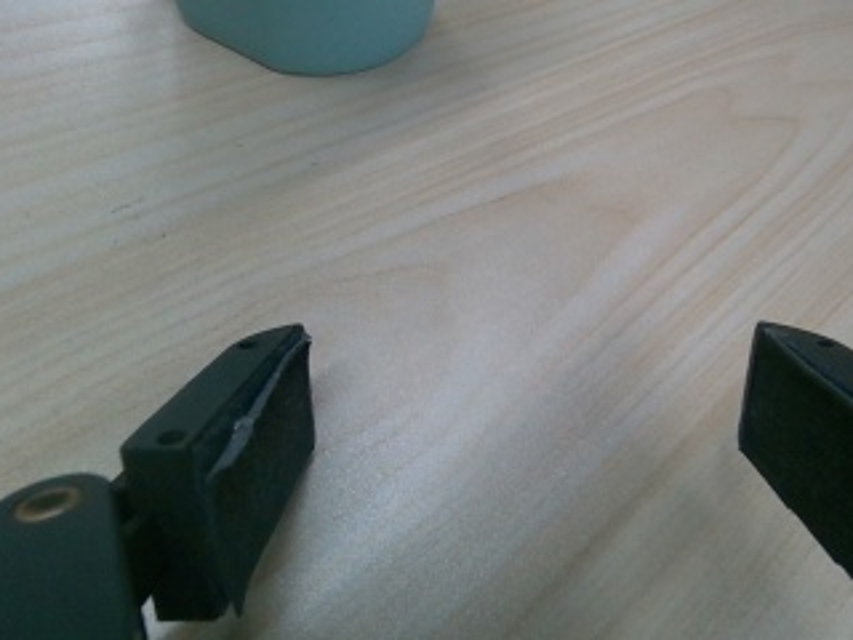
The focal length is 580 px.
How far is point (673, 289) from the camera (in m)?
0.140
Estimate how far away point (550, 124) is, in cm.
16.0
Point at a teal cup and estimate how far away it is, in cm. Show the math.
Pixel: (305, 36)
Edges: (211, 37), (419, 37)
Apparent size = 419 - 211 = 208 px
Real size ~ 5.4 cm
Distance from the camera = focal length * real size / apparent size = 580 * 5.4 / 208 = 15.1 cm
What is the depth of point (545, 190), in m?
0.147
